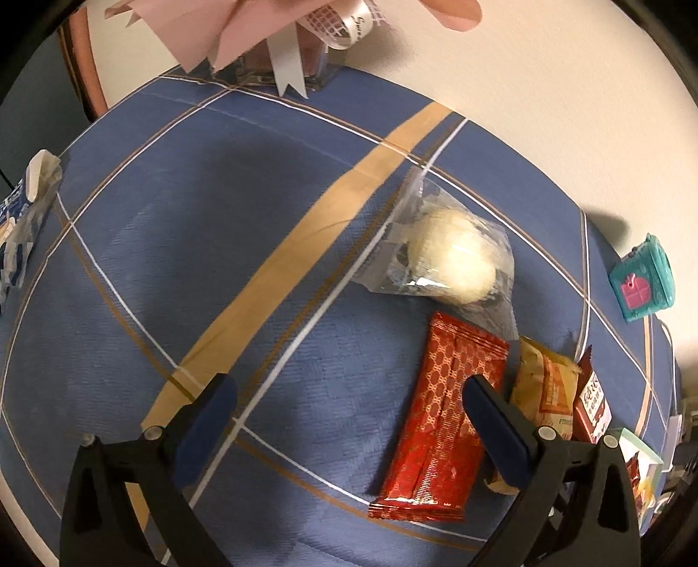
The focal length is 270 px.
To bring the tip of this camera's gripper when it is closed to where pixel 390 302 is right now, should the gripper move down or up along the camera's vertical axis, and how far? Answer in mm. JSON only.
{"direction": "up", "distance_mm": 33}

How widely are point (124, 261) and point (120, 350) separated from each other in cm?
6.1

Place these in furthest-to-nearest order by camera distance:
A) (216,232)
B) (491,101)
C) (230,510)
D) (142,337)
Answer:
(491,101) → (216,232) → (142,337) → (230,510)

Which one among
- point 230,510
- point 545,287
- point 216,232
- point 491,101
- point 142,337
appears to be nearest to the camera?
point 230,510

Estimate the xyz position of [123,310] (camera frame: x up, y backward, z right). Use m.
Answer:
(-0.007, -0.123, -0.139)

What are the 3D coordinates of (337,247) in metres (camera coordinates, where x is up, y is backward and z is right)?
(0.031, -0.158, -0.006)

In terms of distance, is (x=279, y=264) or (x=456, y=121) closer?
(x=279, y=264)

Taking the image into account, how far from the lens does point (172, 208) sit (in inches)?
5.98

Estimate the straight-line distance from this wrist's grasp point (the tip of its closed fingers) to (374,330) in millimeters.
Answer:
27

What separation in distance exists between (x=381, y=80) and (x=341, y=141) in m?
0.170

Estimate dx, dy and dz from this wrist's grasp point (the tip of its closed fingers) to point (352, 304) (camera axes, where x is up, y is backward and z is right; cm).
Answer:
(3.2, -1.8, 0.3)

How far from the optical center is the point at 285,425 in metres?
0.121

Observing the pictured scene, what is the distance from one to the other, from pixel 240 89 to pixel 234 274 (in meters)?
0.240

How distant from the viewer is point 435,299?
154mm

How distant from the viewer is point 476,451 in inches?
4.72

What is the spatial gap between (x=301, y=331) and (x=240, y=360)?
36 mm

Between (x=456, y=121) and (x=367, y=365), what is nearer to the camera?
(x=367, y=365)

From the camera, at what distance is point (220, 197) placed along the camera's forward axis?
15.9 cm

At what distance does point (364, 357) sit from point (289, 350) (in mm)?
39

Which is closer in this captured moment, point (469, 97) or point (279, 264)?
point (279, 264)

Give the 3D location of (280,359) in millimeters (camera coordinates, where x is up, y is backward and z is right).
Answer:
(-31, -132, -35)

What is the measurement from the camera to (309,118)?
201 mm

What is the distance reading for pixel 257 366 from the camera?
0.129 meters

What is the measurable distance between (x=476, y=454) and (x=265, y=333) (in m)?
0.135

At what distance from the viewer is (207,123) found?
0.614 feet

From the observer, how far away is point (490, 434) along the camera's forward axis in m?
0.077

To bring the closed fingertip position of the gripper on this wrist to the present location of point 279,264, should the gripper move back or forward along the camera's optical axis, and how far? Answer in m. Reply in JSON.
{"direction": "forward", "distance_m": 0.019}
